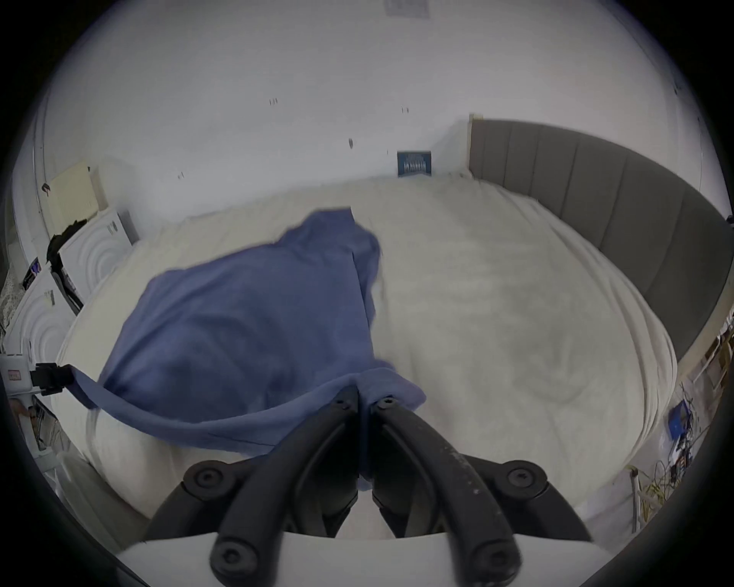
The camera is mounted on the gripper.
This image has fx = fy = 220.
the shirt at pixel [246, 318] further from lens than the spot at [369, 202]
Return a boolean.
False
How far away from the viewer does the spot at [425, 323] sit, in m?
0.285m.
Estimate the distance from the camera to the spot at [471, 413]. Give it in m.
0.192m.
